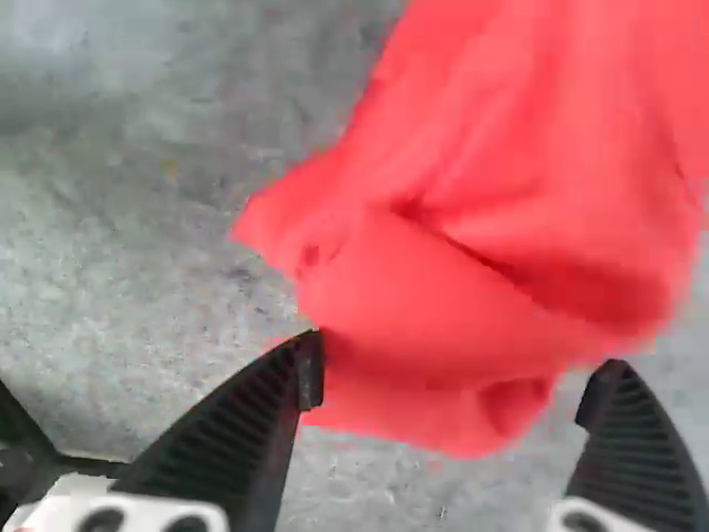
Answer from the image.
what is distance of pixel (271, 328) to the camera 22.3cm
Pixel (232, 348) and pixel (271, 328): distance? 2.2cm
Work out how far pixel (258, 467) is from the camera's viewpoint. 8.9cm
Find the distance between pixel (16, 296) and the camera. 21.6cm
